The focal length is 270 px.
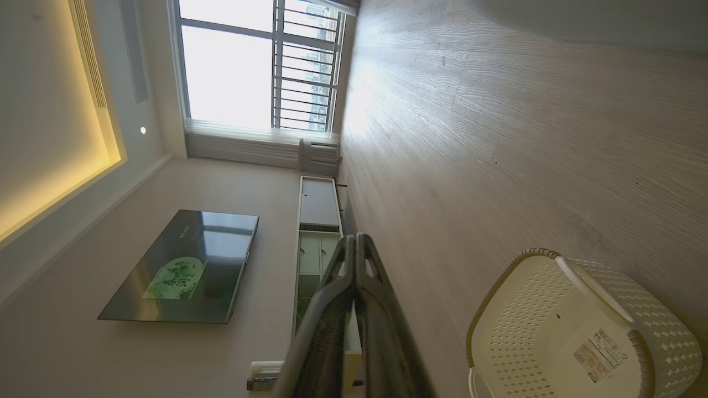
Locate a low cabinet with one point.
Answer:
(317,204)

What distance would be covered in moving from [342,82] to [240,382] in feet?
11.154

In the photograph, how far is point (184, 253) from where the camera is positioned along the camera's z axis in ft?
6.932

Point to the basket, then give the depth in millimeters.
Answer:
[553,292], 440 millimeters

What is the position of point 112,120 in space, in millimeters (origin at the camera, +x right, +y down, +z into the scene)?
(-2439, -794, 2698)

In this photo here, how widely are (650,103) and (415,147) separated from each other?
2.863 feet

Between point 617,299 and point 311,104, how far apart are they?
4072 millimetres

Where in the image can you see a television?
[188, 267]

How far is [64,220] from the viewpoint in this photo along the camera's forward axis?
2236mm

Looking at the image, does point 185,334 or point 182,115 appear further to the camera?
point 182,115

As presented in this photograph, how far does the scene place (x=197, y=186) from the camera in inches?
126.03

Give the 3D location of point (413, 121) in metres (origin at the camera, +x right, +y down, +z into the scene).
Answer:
(0.284, -0.363, 1.287)

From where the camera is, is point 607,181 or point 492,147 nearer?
point 607,181

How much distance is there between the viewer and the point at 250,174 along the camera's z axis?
3616mm

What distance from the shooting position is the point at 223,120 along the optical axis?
13.548ft

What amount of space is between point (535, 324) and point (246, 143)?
3.906 metres

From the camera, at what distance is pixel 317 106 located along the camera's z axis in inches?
157.39

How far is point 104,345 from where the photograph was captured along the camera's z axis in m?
1.516

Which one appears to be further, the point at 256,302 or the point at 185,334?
the point at 256,302

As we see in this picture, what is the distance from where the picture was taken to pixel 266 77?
3888 mm
